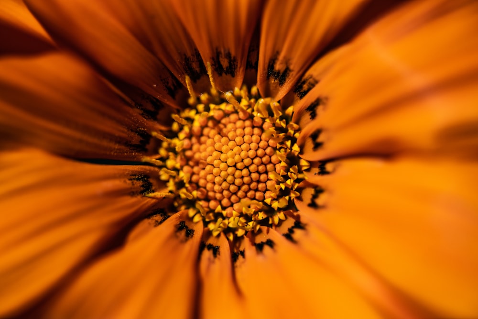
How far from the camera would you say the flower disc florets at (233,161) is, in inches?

2.4 inches

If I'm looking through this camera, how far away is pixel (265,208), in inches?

2.5 inches

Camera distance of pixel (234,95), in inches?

2.5 inches

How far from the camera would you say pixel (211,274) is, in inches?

2.3 inches

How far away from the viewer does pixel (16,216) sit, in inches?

2.1 inches

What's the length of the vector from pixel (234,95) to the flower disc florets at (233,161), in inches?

0.3 inches

